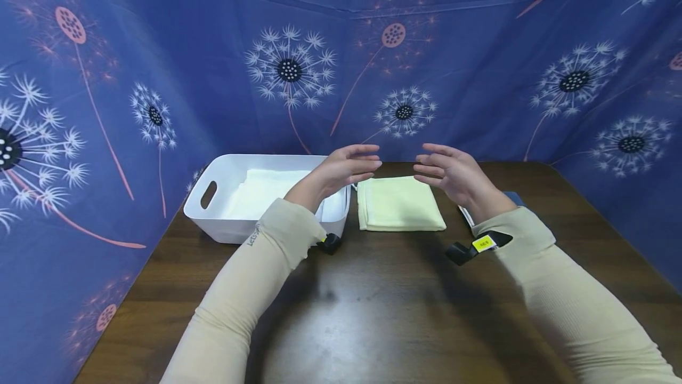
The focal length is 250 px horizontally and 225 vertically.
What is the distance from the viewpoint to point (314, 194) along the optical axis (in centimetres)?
34.3

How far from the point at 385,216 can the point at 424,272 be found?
0.492 feet

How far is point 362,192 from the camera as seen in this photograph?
24.36 inches

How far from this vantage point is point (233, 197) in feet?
1.891

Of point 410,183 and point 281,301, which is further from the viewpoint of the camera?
point 410,183

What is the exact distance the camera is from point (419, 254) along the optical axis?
51.5 centimetres

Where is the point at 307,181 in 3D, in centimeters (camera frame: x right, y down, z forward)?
(-3.7, -1.7, 33.8)

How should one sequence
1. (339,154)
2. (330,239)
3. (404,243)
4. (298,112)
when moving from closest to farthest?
1. (330,239)
2. (339,154)
3. (404,243)
4. (298,112)

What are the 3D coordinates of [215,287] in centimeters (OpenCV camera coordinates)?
(-13.0, 11.5, 26.9)

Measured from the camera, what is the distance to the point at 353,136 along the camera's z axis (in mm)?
655

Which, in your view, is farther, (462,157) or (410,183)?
(410,183)

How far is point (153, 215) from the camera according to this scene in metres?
0.491

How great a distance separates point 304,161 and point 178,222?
333 mm

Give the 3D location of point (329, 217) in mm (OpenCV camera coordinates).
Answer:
(-13, 64, 577)

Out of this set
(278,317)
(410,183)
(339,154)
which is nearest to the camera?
(339,154)

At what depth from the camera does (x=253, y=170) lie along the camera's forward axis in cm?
59.3

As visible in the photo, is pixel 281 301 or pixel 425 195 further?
pixel 425 195

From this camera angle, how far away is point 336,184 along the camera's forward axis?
14.27 inches

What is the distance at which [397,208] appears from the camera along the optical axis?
1.892 ft

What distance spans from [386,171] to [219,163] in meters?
0.428

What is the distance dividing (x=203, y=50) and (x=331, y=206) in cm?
44.1

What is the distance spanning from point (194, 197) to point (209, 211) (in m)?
0.052

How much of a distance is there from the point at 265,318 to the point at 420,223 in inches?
14.60
